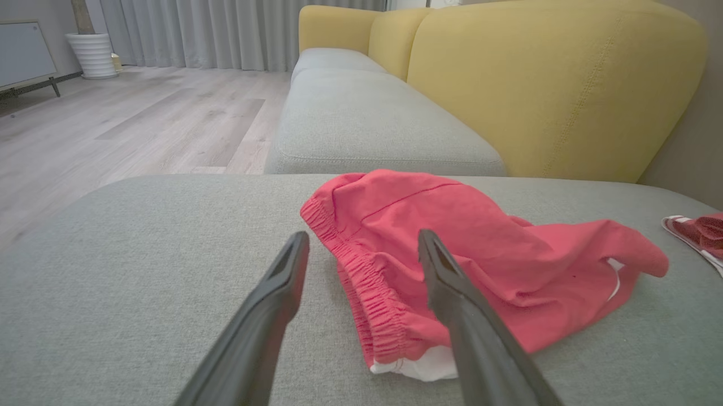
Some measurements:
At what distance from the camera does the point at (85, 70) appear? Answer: Looks like 2366 millimetres.
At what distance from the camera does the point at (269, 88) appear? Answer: Looks like 2546 millimetres.
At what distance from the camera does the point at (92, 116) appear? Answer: Looks like 1594 millimetres.
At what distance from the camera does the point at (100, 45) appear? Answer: Looks like 2321 millimetres.
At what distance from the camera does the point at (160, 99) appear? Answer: Looks like 1982 millimetres.
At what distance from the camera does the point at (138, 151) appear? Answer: Looks like 1250 millimetres.
